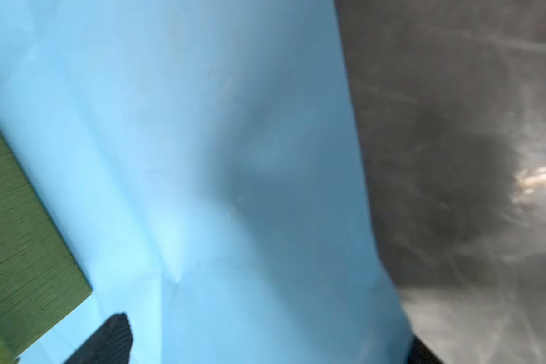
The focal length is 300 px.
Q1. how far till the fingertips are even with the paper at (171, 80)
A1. 0.051m

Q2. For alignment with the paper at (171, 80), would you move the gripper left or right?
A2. Left

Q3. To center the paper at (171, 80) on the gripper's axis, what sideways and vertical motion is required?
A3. Left: 0.028m, up: 0.060m

